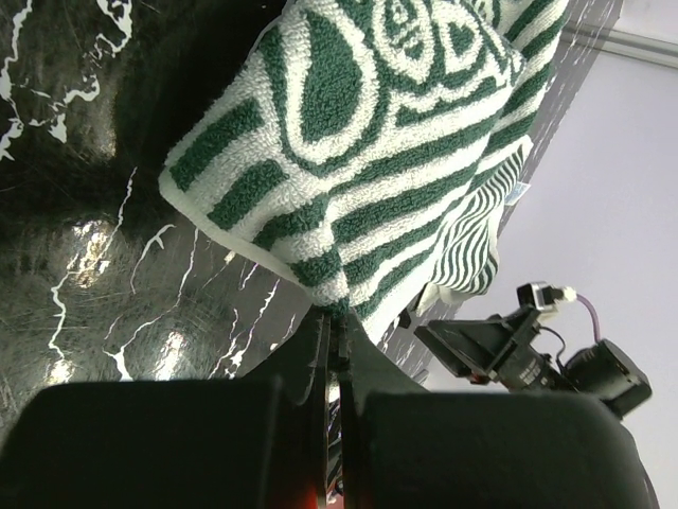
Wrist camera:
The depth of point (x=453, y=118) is 15.6 cm.
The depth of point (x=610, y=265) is 75.1 cm.
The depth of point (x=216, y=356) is 20.4 cm.
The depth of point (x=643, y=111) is 72.0 cm.
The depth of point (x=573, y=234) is 77.6 cm.
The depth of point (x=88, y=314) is 13.2 cm.
